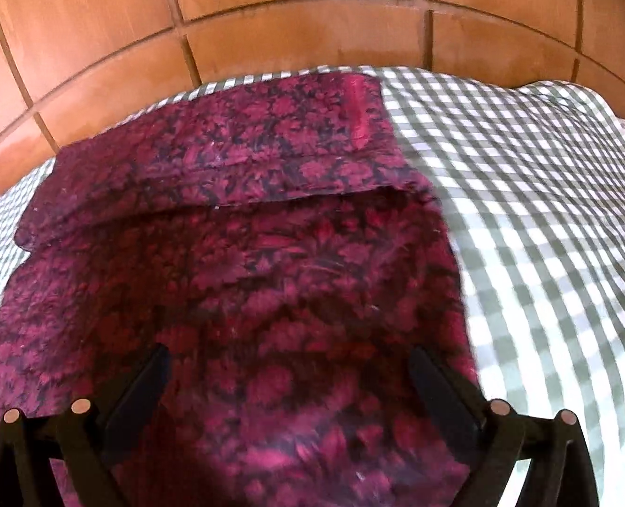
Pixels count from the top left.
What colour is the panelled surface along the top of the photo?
It is an orange-brown colour.
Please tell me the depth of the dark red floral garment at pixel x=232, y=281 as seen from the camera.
Depth: 6.1 inches.
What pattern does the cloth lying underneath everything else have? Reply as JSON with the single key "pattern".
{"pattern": "checked"}
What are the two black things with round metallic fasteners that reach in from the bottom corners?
They are the fingers of the gripper.
